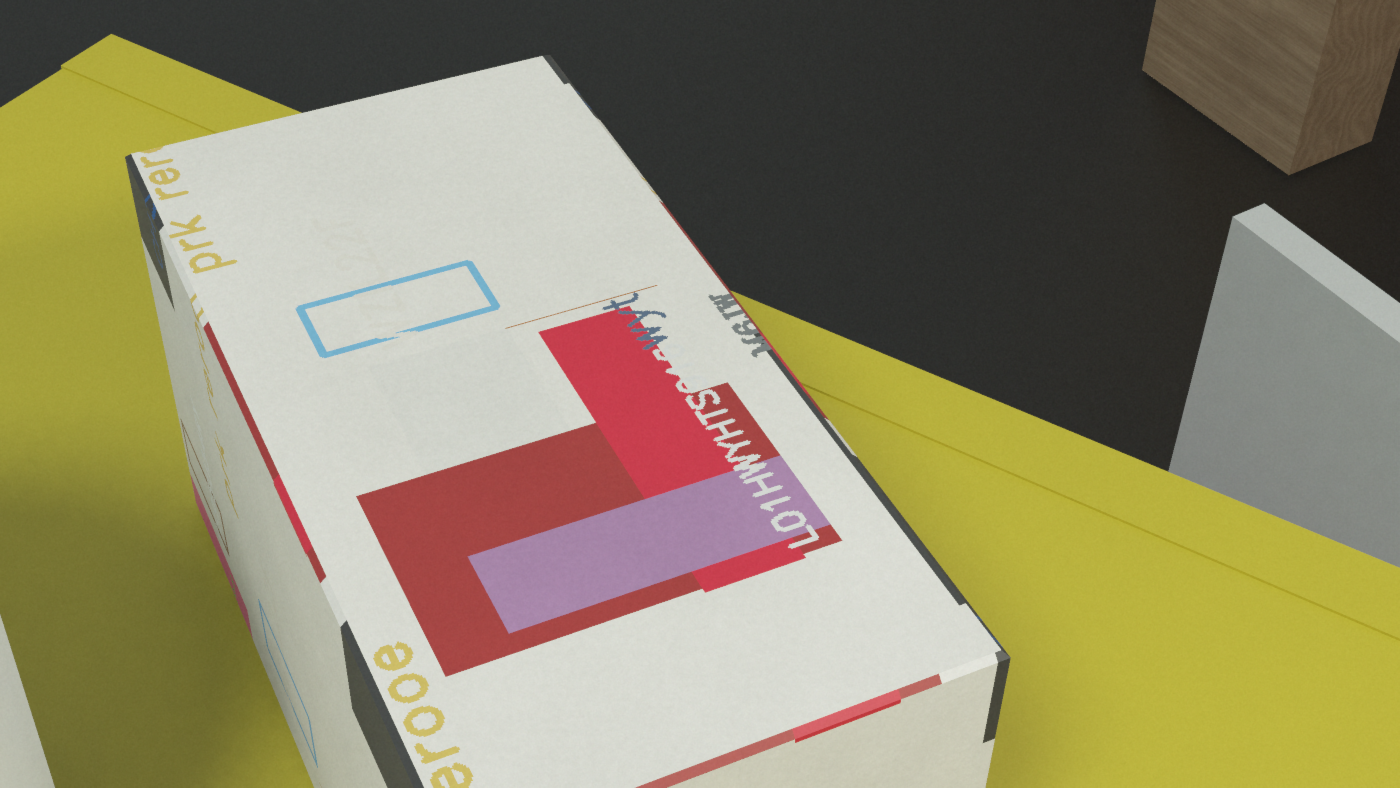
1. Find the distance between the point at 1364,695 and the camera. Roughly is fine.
300 mm
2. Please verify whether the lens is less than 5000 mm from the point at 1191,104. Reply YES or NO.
YES
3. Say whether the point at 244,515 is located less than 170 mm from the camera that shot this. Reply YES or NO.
NO
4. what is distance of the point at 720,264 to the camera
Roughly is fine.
2422 mm
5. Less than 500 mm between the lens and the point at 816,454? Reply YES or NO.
YES
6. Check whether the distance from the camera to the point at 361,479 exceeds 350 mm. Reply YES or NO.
NO
